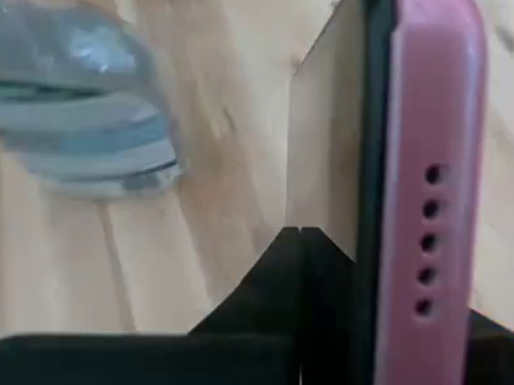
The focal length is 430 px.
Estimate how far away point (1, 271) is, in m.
0.282
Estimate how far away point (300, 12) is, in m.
0.378
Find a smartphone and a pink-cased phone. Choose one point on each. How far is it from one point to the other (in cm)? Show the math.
Smartphone: at (388, 78), depth ≈ 4.6 cm
Pink-cased phone: at (438, 57), depth ≈ 4.6 cm
Difference in the image plane ≈ 0.6 cm
Depth difference = 4.6 − 4.6 = 0.0 cm
Distance = √(difference in the image plane² + depth difference²) = √(0.6² + 0.0²) = 0.6 cm
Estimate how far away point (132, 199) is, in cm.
30.4
